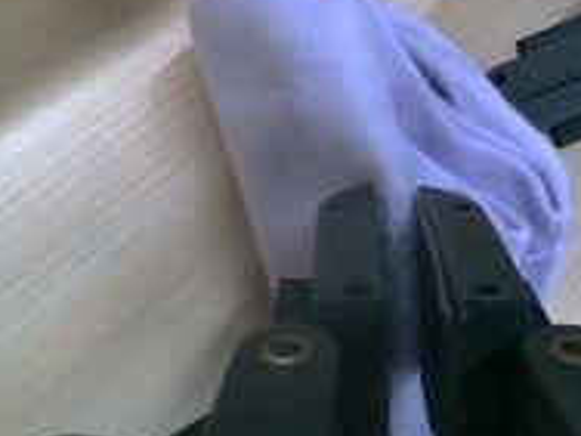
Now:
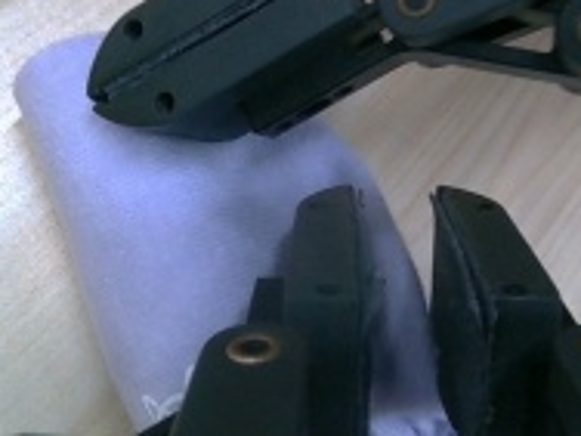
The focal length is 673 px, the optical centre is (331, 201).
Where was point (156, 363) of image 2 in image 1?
hidden
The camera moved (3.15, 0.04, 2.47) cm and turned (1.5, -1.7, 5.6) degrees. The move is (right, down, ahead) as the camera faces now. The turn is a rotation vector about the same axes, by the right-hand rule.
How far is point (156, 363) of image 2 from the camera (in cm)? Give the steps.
Match in image 1: hidden, so can't triangulate
Depth by eye ≈ 9.2 cm
